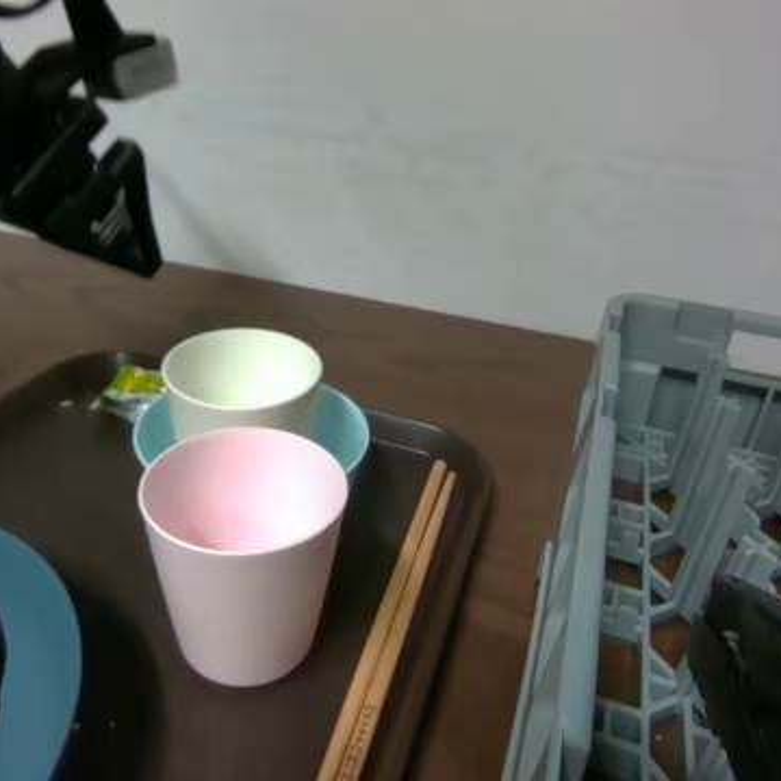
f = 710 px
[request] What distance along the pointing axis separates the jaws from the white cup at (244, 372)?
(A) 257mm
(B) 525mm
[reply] (A) 257mm
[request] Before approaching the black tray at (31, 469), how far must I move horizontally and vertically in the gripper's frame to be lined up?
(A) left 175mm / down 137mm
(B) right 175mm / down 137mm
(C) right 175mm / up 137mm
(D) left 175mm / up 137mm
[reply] (A) left 175mm / down 137mm
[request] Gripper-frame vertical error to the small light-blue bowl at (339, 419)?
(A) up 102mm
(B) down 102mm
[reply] (B) down 102mm
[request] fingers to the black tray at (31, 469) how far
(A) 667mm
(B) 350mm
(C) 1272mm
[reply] (B) 350mm
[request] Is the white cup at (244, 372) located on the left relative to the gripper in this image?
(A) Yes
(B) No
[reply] (A) Yes
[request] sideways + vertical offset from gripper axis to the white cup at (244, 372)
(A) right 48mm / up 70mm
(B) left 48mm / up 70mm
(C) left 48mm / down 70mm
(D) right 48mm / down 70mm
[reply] (C) left 48mm / down 70mm
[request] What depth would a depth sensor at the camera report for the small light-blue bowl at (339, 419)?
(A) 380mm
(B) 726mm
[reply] (A) 380mm
